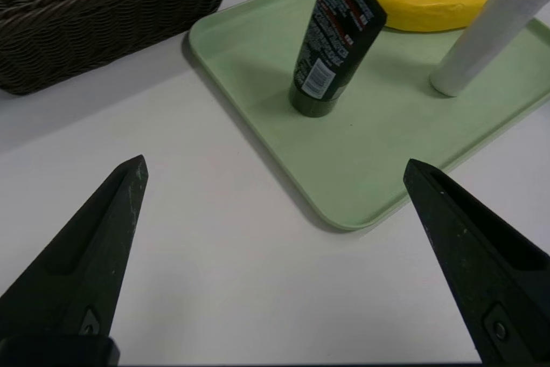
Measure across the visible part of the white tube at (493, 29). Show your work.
Actual size ≈ 3.5 cm
Edge pixels: (478, 15), (507, 43)
Apparent size = √((507 - 478)² + (43 - 15)²) = 40 px
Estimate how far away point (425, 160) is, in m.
0.32
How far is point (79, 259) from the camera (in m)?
0.08
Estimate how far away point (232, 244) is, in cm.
27.7
